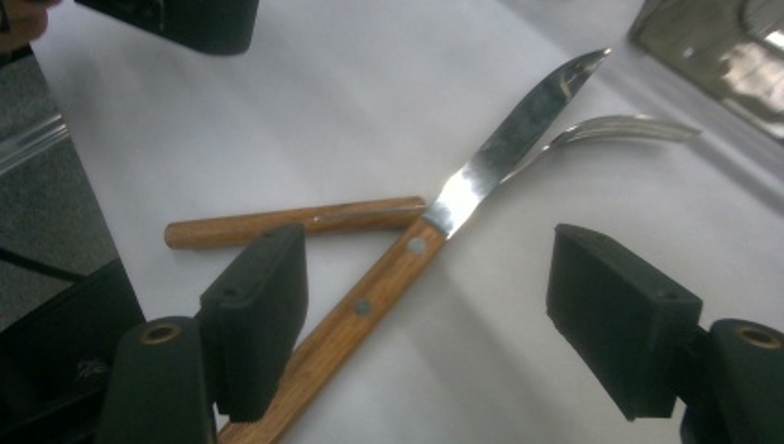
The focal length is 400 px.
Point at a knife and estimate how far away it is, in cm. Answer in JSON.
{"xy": [322, 354], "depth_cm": 12.9}
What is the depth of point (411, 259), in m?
0.137
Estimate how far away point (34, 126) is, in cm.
103.8
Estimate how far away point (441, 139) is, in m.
0.174
